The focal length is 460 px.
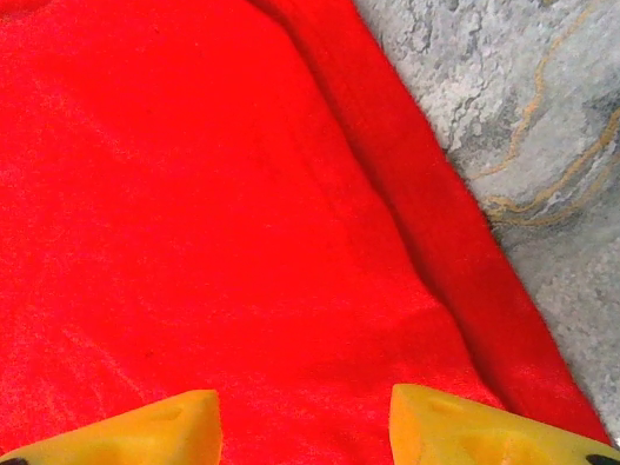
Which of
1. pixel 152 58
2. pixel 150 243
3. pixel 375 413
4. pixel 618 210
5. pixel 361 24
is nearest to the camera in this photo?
pixel 618 210

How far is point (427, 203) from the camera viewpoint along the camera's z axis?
0.111 m

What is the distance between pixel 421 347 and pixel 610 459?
5.6 centimetres

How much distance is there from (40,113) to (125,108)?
6.4cm

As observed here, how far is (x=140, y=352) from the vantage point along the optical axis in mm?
191

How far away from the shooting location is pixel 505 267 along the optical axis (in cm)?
10.4

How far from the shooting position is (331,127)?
12.1cm

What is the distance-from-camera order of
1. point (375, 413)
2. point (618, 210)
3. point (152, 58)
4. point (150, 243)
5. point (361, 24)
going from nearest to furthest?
point (618, 210) → point (361, 24) → point (375, 413) → point (152, 58) → point (150, 243)

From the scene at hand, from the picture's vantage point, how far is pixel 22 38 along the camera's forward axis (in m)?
0.190

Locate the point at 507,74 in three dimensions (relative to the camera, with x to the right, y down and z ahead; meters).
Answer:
(0.042, -0.033, 0.097)

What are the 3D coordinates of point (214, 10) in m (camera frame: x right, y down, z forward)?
(-0.028, -0.065, 0.133)

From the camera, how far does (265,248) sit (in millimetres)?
142

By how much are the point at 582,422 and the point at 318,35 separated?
10.9 cm

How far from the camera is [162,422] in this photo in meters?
0.075

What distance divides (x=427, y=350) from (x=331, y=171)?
0.172 feet

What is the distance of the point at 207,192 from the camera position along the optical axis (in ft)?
0.496

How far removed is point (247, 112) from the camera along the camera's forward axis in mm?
135

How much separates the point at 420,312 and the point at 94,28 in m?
0.150

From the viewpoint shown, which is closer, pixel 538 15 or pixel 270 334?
pixel 538 15

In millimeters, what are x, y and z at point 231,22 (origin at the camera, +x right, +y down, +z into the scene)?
(-23, -60, 131)

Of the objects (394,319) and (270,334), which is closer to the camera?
(394,319)

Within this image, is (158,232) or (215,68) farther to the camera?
(158,232)

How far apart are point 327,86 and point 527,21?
4.7 centimetres
